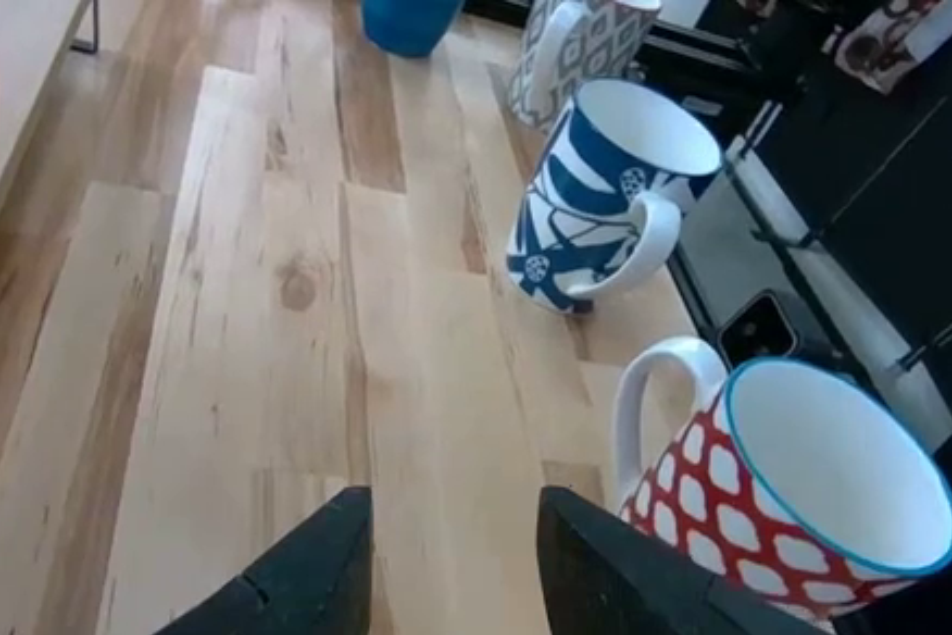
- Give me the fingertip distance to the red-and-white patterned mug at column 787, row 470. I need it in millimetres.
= 205
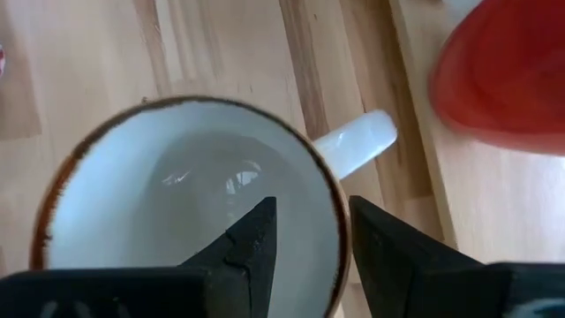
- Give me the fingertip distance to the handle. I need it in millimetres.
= 30
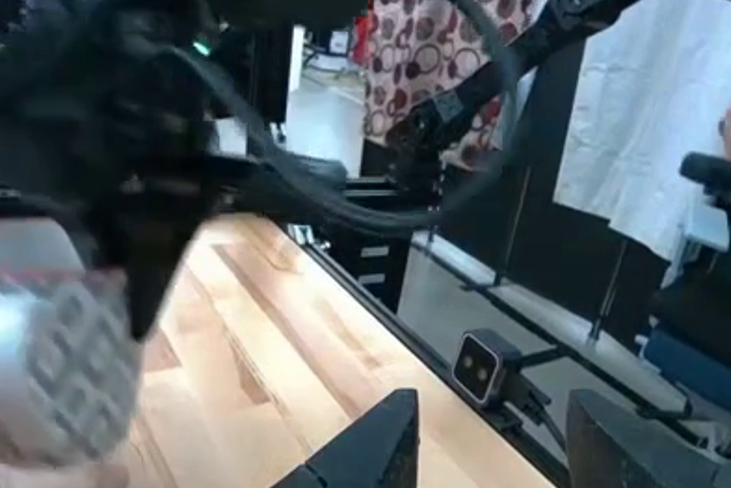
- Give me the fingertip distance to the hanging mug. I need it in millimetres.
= 225
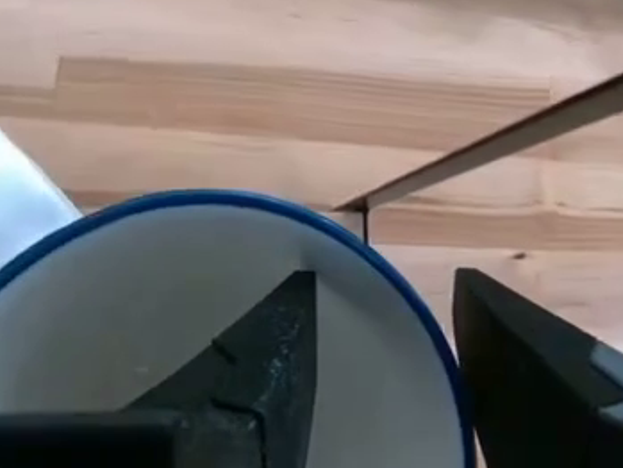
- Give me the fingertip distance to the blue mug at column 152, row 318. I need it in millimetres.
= 46
